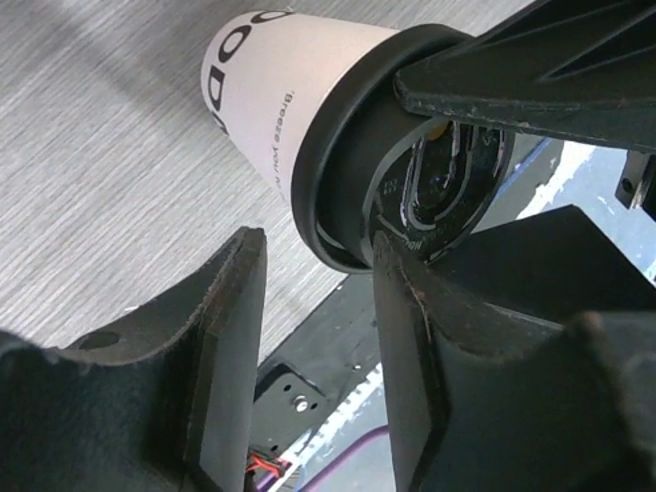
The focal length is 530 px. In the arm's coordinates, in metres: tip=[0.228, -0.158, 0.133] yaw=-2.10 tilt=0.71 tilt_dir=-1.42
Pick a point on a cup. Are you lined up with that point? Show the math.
Cup: pixel (282, 99)
Spot straight below the gripper: (305, 229)
Offset right in the picture ≈ 0.009 m, ignoring height (the point only appears left of the landing spot because of the viewpoint)
Offset up in the picture ≈ 0.031 m
Picture right, in the arm's axes = (cos(yaw), sin(yaw)) = (cos(-2.10), sin(-2.10)) = (-0.505, -0.863)
Picture up, in the arm's axes = (-sin(yaw), cos(yaw)) = (0.863, -0.505)
Move = offset right × picture right + offset up × picture up = 0.009 × (-0.505, -0.863) + 0.031 × (0.863, -0.505) = (0.022, -0.023) m
Target = tip + move = (0.228, -0.158) + (0.022, -0.023) = (0.250, -0.181) m
Distance to move = √(0.022² + (-0.023)²) = 0.032 m
Lined up (within 0.02 m)? 0.032 ≥ 0.02, so no
